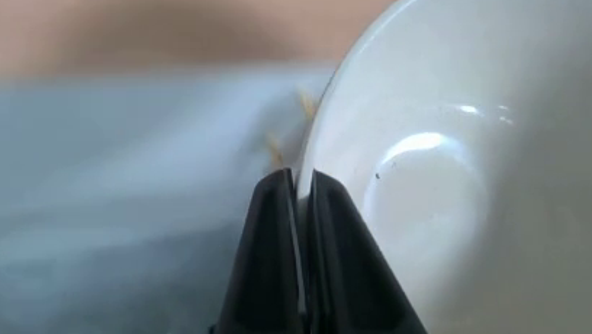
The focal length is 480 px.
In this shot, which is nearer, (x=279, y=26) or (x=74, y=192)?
(x=279, y=26)

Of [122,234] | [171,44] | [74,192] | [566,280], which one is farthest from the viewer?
[122,234]

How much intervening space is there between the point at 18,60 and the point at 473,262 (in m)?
0.214

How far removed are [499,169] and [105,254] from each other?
2.818 feet

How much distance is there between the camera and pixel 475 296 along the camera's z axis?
0.184m

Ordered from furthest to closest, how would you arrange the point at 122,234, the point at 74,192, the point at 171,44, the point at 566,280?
the point at 122,234 > the point at 74,192 > the point at 171,44 > the point at 566,280

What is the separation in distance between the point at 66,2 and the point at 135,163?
0.706 feet

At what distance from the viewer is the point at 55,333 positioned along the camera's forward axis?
82.2cm

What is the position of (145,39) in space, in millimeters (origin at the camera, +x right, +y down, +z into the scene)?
(-75, -63, 236)

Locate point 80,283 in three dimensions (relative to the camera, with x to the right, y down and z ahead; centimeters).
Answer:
(-41.3, 22.3, 86.3)

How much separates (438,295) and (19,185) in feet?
1.248

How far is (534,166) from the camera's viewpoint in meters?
0.185

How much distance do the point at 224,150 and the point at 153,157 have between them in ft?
0.210

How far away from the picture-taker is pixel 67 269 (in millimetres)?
862

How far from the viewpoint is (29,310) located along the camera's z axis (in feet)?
2.682

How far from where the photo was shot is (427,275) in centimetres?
18.3

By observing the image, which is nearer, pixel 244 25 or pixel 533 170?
pixel 533 170

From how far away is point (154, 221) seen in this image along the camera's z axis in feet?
2.346

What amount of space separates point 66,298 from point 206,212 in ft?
1.177

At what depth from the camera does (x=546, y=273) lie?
7.07 inches

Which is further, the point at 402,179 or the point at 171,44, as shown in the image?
the point at 171,44

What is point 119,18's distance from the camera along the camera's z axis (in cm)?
23.2

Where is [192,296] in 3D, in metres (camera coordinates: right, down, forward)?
(-0.213, 0.265, 0.937)
